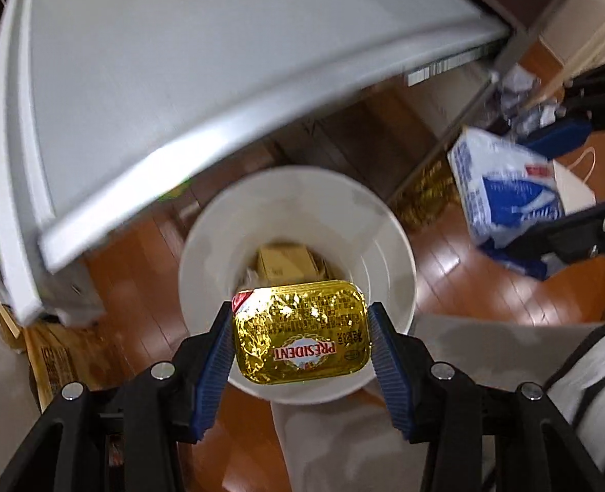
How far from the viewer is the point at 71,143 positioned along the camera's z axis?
5.14 inches

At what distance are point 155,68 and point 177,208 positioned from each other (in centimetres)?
76.6

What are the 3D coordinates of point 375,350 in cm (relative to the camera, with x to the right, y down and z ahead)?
(2.4, 3.4, 9.8)

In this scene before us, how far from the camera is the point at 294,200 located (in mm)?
434

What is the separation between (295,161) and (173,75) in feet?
2.438

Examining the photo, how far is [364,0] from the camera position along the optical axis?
6.84 inches

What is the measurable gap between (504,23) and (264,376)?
0.313 m

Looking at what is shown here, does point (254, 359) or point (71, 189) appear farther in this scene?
point (71, 189)

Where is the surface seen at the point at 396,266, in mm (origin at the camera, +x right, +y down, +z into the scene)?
(120, 26, 388)

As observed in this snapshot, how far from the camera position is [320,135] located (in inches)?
25.19

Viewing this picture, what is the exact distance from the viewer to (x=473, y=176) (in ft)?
0.351

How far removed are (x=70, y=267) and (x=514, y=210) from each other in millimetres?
200

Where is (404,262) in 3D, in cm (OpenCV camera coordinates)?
(12.4, 2.1, 37.1)

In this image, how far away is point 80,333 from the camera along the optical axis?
62.1 cm

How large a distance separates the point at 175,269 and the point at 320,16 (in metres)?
0.776

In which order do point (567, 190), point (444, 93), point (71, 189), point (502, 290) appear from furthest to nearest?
1. point (502, 290)
2. point (567, 190)
3. point (444, 93)
4. point (71, 189)

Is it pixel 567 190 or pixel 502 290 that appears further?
pixel 502 290

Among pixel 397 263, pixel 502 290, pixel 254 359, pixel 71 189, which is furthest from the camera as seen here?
pixel 502 290

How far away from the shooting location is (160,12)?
0.519 feet

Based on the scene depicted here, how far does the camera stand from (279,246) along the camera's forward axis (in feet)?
1.749

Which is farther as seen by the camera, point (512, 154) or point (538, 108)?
point (538, 108)

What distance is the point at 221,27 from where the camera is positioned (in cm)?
15.6

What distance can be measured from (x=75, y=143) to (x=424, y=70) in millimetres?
212
